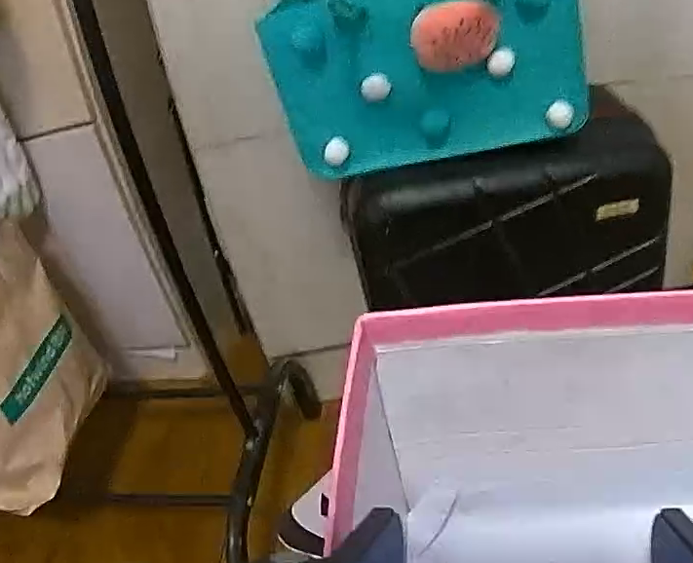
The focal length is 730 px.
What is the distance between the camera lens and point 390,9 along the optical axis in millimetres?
639

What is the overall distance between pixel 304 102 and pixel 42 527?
0.90 m

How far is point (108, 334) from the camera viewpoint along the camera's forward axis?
4.243 feet

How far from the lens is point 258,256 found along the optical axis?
105.1 cm

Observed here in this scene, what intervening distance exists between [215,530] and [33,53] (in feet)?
2.52

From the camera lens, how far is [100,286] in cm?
122.7

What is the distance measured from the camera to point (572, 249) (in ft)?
2.50

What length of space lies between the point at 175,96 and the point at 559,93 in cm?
48.0

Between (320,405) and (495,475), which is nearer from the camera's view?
(495,475)

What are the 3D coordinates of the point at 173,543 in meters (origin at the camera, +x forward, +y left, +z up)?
(1.086, 0.289, -0.401)

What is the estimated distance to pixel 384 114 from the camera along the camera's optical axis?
0.71 metres

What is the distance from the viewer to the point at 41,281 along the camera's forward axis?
103.9cm

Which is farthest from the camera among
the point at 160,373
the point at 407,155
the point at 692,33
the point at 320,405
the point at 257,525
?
the point at 160,373

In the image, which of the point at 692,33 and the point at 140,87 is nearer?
the point at 692,33

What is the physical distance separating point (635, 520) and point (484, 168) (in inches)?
20.73

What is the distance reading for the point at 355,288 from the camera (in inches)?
42.80

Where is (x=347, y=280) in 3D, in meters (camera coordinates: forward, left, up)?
(1.077, -0.001, 0.003)

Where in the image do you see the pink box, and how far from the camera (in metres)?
(609,319), 0.201 metres
